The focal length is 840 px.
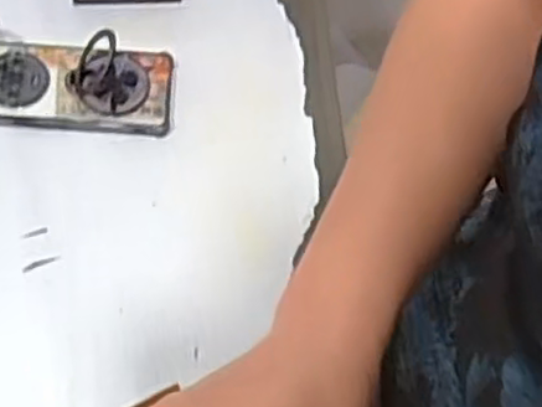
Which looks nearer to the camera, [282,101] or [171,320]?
[171,320]

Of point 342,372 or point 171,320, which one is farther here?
point 171,320

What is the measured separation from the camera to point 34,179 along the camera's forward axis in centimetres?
68.6

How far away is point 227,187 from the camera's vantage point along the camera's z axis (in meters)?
0.706

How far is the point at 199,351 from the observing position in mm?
635

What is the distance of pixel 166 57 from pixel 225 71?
54 mm

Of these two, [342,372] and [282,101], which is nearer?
[342,372]

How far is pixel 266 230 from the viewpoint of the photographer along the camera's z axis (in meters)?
0.690

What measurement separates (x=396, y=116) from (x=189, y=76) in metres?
0.415

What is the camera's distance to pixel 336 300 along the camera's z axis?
0.348 meters

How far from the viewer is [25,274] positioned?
25.34 inches

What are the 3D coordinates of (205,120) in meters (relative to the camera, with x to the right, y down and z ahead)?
(-0.059, -0.072, 0.734)

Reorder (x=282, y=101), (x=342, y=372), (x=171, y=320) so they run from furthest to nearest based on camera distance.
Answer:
(x=282, y=101)
(x=171, y=320)
(x=342, y=372)

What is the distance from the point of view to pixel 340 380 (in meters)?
0.327

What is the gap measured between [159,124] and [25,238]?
15.1 centimetres

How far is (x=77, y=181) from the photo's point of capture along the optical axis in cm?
68.8

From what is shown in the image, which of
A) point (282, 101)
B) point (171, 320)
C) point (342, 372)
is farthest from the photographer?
point (282, 101)

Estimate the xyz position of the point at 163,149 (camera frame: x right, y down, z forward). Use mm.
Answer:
(-93, -46, 712)

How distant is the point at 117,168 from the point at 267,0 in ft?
0.777

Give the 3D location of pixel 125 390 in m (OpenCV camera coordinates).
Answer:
(-0.108, 0.139, 0.614)

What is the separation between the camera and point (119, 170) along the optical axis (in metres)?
0.697

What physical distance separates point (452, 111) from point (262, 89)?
0.406m

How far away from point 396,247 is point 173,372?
31.8cm
